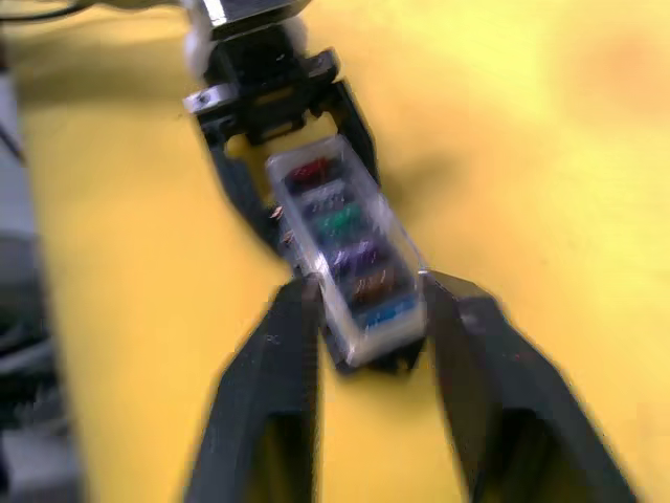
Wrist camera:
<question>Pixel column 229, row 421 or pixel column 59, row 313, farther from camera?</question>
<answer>Looks like pixel column 59, row 313.</answer>
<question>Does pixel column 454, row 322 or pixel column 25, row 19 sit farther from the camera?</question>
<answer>Farther: pixel column 25, row 19</answer>
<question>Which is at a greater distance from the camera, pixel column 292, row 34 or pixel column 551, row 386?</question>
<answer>Probably pixel column 292, row 34.</answer>
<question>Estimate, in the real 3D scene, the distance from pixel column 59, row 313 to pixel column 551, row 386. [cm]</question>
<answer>approx 21.9 centimetres</answer>
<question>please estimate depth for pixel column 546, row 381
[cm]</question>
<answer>About 6.4 centimetres.</answer>
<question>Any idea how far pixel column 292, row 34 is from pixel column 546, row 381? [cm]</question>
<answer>roughly 19.1 centimetres</answer>
